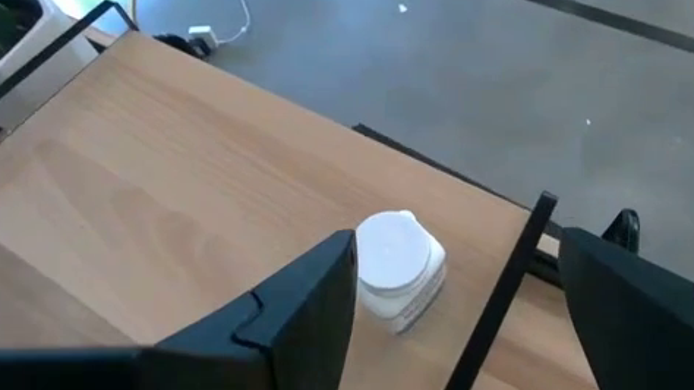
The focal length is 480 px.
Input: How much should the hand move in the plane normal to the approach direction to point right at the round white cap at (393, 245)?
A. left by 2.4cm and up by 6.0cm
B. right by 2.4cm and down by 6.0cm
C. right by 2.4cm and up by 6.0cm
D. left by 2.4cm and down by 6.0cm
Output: D
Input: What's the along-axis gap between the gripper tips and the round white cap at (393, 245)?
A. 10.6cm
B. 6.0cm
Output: A
